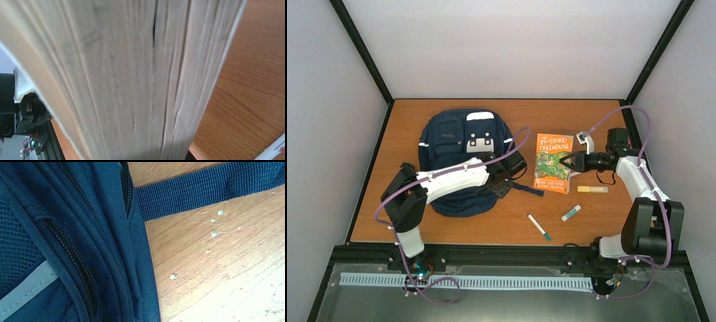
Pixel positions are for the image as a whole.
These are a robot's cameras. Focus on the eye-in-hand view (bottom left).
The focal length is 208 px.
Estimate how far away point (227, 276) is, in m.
0.15
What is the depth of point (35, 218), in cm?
9.8
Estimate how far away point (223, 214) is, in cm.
14.3
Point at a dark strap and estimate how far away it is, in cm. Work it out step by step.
Position in the image: (210, 188)
Edges: (215, 166), (225, 200)
Apparent size = √((225 - 215)² + (200 - 166)²) = 35 px
True size ≈ 2.3 cm
Distance from the camera = focal length · true size / apparent size = 208 · 2.3 / 35 = 13.7 cm
